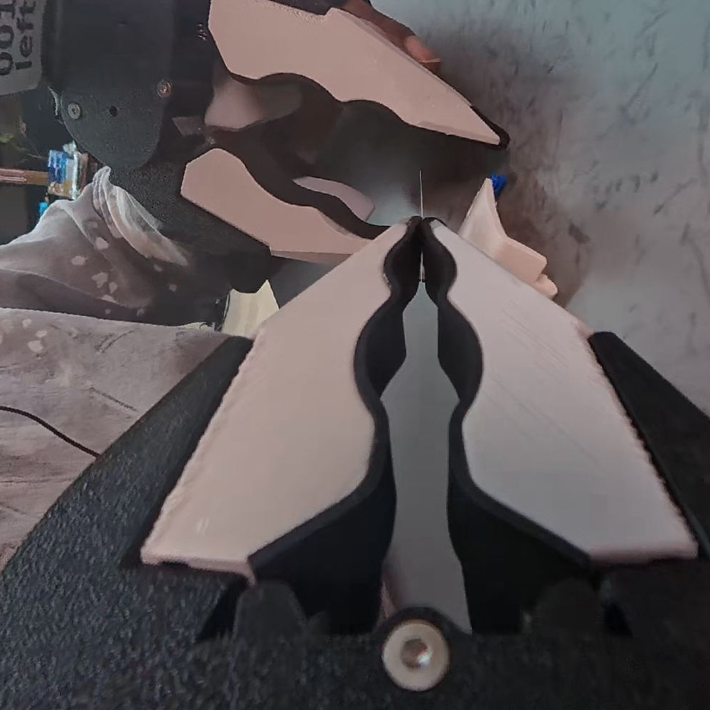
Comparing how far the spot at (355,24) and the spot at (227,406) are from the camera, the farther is the spot at (355,24).
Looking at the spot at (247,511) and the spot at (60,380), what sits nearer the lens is the spot at (247,511).
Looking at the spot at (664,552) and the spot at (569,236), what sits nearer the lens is the spot at (664,552).
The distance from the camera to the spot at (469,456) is 76 millimeters.
